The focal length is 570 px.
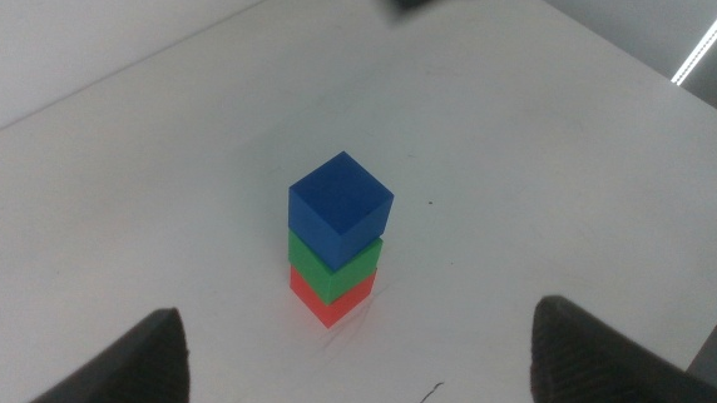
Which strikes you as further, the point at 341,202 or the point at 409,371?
the point at 409,371

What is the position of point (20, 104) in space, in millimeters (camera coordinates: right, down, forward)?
(-324, -93, 544)

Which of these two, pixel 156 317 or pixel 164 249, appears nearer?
pixel 156 317

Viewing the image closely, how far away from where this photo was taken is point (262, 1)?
0.72m

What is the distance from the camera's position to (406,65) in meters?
0.68

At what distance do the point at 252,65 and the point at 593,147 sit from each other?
0.40 m

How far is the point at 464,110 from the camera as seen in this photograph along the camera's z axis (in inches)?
25.31

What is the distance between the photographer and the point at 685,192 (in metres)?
0.59

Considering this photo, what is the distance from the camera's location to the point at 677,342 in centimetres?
49.4

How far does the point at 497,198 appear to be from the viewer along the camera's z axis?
1.879 ft

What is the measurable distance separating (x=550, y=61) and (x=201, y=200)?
0.45m

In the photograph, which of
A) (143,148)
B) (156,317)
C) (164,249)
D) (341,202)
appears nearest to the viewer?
(156,317)

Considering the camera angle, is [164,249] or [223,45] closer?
[164,249]

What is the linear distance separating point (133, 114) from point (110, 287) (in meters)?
0.21

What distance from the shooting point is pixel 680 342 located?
49.4cm

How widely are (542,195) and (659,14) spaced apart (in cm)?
39.2

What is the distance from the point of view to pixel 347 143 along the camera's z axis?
23.97 inches

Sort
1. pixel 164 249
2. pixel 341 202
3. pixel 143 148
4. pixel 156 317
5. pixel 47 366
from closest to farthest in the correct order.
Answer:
pixel 156 317, pixel 341 202, pixel 47 366, pixel 164 249, pixel 143 148

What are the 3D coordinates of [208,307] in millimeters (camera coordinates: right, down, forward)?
(-129, 91, 486)

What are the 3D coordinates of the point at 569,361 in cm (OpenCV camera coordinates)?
(3.7, 2.8, 10.0)

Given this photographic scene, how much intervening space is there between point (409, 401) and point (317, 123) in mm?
312

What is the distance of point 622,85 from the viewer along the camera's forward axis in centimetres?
67.8

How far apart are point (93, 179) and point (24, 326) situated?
0.16 m
